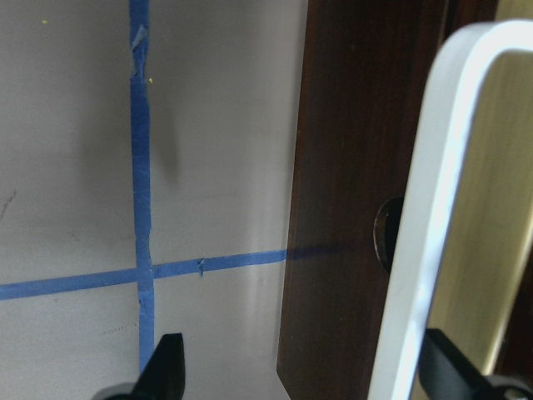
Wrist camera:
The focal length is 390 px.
1. Does the small round fitting at (384,244) lie left or right of the jaws?
From what I can see, right.
2. if the hand moves 5 centimetres straight ahead, does it still fall short of the small round fitting at (384,244)
Return a boolean.
False
3. wrist camera: gripper needs up or down to point at the small round fitting at (384,244)?
Go up to aim at the small round fitting at (384,244).
